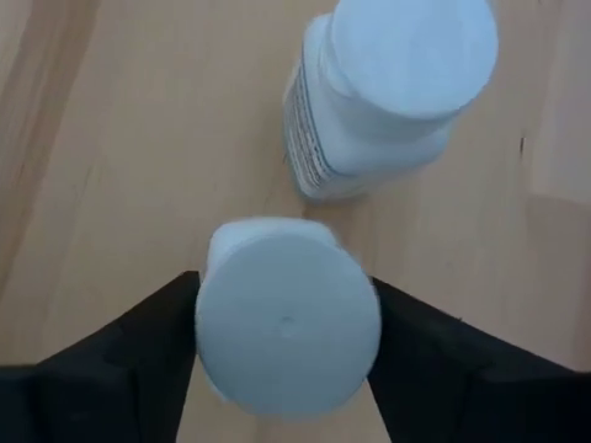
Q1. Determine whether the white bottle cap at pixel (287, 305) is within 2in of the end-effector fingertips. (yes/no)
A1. Yes.

